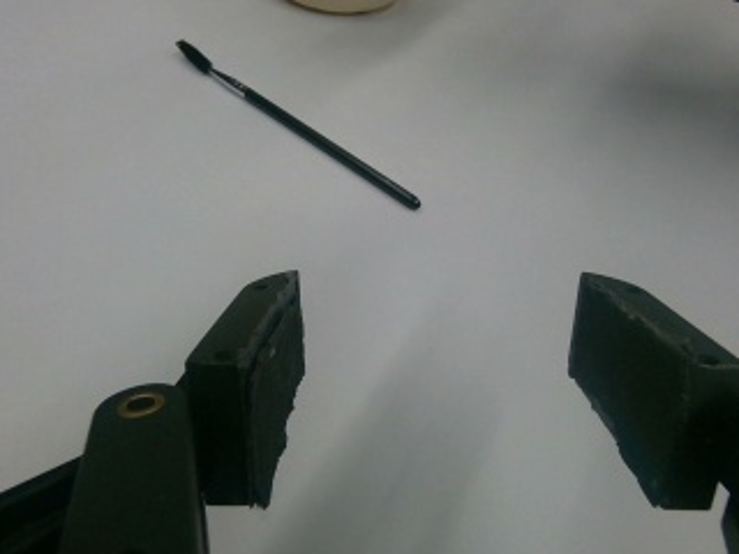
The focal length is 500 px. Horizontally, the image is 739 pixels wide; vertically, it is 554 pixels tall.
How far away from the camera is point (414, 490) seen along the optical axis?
0.165 metres

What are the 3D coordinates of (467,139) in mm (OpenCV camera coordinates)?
(54, -76, 273)

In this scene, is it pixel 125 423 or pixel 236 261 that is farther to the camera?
pixel 236 261

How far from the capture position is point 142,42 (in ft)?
0.963

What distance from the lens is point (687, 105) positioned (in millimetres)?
319

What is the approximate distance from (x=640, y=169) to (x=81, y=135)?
0.958ft

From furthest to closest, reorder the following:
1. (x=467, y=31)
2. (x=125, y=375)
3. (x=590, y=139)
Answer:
(x=467, y=31) > (x=590, y=139) > (x=125, y=375)

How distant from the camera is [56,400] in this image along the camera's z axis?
17.2 centimetres

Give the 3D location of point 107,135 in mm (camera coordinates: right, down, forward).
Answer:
(-126, -68, 247)

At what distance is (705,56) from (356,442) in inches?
15.23

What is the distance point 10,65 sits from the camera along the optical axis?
270mm

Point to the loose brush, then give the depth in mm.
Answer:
(299, 123), 259 mm

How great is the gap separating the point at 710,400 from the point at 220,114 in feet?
0.832

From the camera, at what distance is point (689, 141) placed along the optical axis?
29.6 cm

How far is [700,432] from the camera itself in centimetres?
7.1

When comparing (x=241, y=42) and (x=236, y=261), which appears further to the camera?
(x=241, y=42)

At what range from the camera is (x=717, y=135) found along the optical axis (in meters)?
0.304

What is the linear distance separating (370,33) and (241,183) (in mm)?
157
